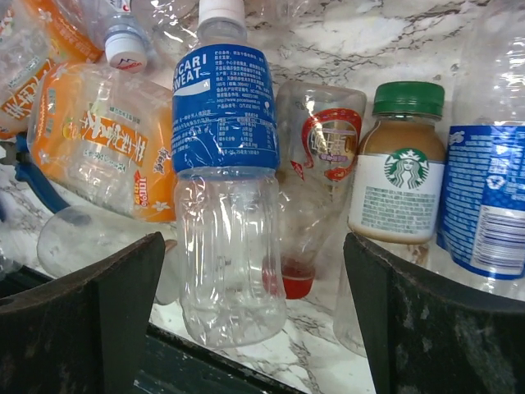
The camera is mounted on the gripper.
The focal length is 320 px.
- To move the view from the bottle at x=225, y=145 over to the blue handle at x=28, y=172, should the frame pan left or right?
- Left
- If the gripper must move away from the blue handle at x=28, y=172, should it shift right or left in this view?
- Right
